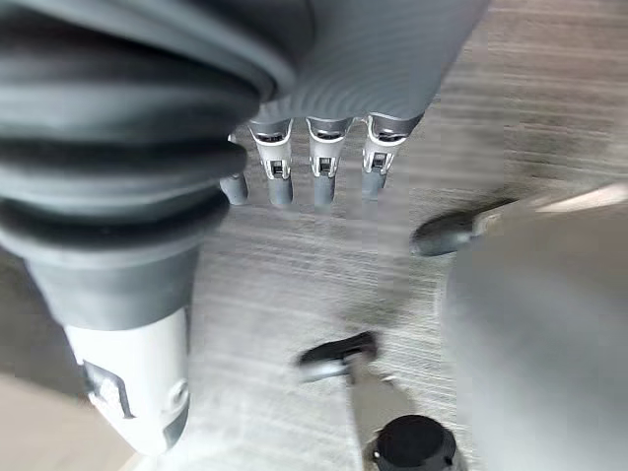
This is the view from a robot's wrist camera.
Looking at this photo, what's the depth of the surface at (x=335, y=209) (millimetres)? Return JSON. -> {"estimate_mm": 640}
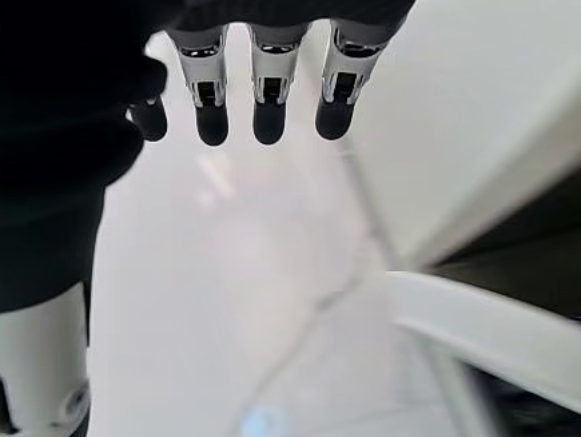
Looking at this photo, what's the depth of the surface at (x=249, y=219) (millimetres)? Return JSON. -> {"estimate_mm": 707}
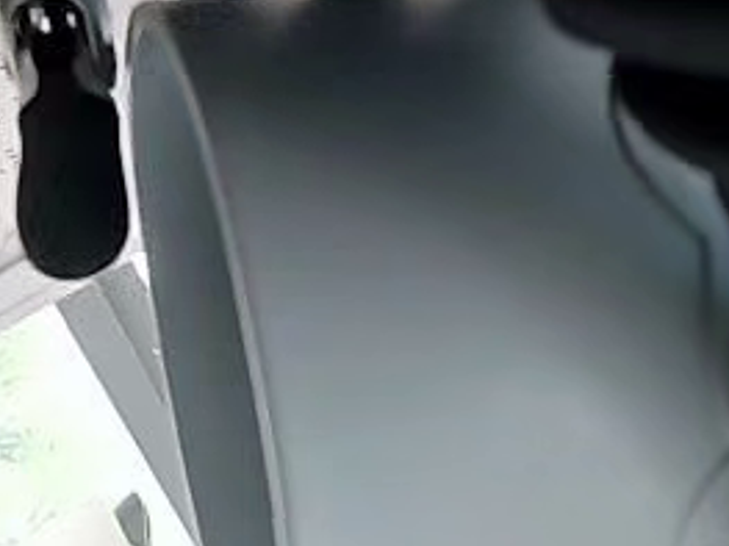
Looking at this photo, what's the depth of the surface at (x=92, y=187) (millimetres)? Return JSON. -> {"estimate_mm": 122}
